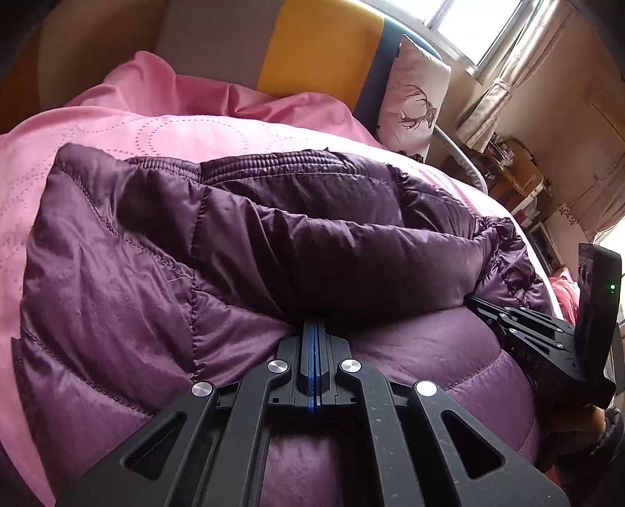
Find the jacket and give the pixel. column 242, row 250
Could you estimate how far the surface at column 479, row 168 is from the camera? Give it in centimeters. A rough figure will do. 144
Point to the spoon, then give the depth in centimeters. no spoon visible
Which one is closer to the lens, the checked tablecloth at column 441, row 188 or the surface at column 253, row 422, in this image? no checked tablecloth in view
